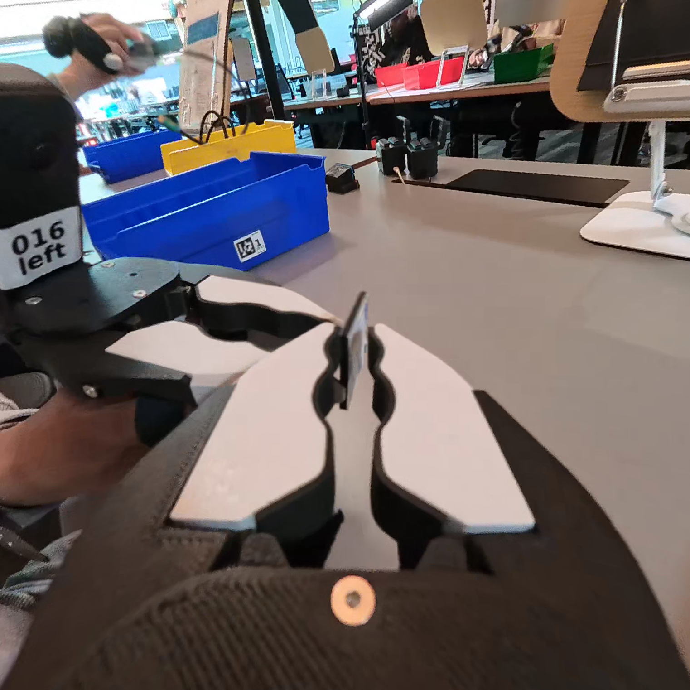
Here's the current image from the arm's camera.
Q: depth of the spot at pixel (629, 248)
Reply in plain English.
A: Relative to the camera, the spot at pixel (629, 248) sits at a depth of 0.375 m.
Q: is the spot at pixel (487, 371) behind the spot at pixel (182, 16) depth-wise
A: No
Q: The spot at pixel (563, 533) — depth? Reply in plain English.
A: From the viewpoint of this photo, the spot at pixel (563, 533) is 0.062 m away.
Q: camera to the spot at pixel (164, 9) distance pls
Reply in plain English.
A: From where the picture was taken, the spot at pixel (164, 9) is about 4.962 m away.
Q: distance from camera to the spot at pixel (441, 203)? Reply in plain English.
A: The spot at pixel (441, 203) has a depth from the camera of 0.575 m.
